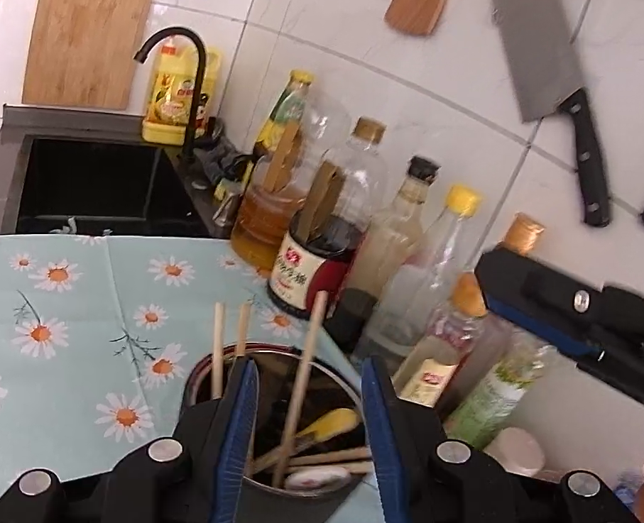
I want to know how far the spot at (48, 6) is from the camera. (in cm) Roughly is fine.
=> I'd estimate 66cm.
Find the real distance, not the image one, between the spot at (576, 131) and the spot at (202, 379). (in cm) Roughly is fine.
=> They're about 36cm apart.
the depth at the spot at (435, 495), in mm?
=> Roughly 71mm.
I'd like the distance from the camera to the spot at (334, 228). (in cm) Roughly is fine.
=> About 52cm.
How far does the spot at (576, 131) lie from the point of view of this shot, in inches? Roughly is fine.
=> About 13in.
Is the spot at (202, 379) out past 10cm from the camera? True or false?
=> True
